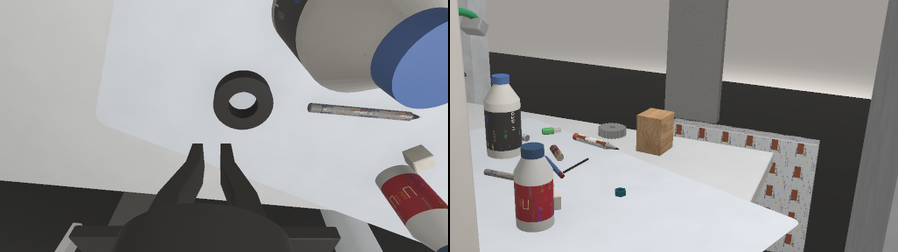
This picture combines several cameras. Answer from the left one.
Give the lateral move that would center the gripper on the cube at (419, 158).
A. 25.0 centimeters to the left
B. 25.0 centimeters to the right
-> B. 25.0 centimeters to the right
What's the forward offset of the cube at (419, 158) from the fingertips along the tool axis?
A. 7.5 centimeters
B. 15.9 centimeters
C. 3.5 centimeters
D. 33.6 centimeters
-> A. 7.5 centimeters
